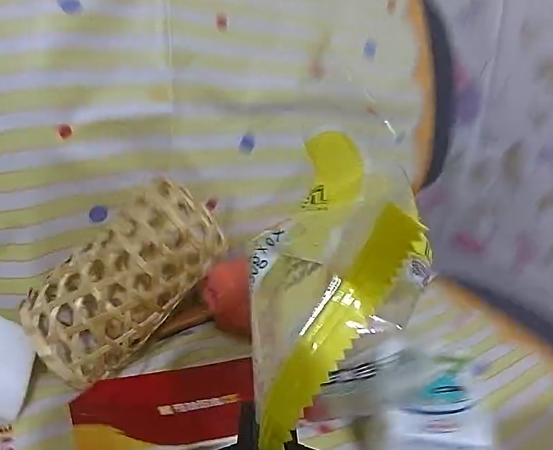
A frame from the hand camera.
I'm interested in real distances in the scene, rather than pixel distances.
Tell me the distance between point x=202, y=199 and point x=386, y=392. Answer in a sentence.

The distance separating point x=202, y=199 and point x=386, y=392 is roughly 210 millimetres.

Depth ordering question: point x=542, y=213 in front of point x=386, y=392 relative to the camera? True or false?

false

Point x=202, y=199 closer than point x=441, y=121? True or false?

true

Is point x=507, y=142 nearer to the camera than point x=94, y=171, or the other way round? Answer in a sentence.

Between point x=507, y=142 and point x=94, y=171, the nearer to the camera turns out to be point x=94, y=171.

